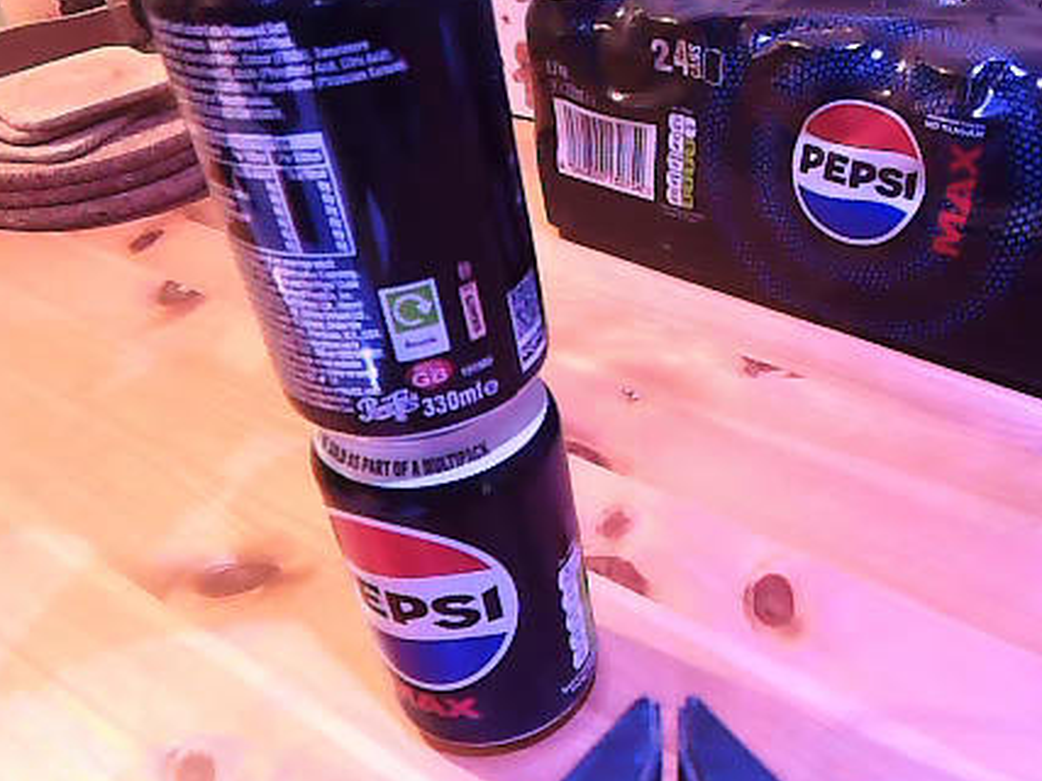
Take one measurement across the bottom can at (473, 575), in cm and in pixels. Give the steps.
True span ≈ 6.0 cm
Edges: (361, 603), (579, 549)
Apparent span = √((579 - 361)² + (603 - 549)²) = 225 px
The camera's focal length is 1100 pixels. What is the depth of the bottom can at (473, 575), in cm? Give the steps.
Distance = focal length · true span / apparent span = 1100 · 6.0 / 225 = 29.3 cm
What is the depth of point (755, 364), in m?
0.47
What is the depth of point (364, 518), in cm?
26.9
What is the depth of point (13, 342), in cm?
52.7
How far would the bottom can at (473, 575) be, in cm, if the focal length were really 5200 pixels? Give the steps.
Distance = focal length · true span / apparent span = 5200 · 6.0 / 225 = 138.7 cm
